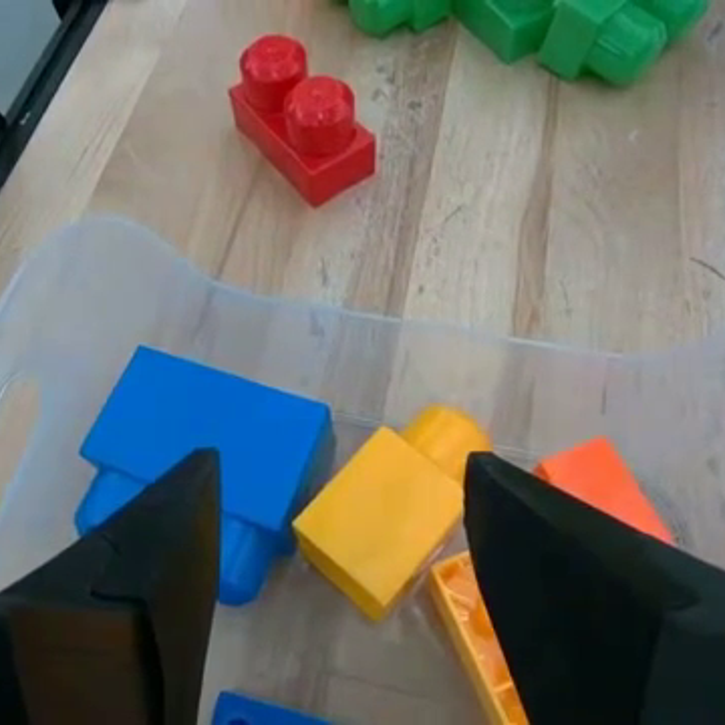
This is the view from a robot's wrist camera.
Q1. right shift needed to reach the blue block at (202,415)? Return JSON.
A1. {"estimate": false}

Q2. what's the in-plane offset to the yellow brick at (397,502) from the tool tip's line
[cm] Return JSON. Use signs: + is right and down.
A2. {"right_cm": 1.8, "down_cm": 3.7}

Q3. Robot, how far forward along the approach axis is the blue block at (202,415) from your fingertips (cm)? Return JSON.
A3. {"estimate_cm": 7.2}

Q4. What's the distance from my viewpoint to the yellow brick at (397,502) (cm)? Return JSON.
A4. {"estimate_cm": 16.9}

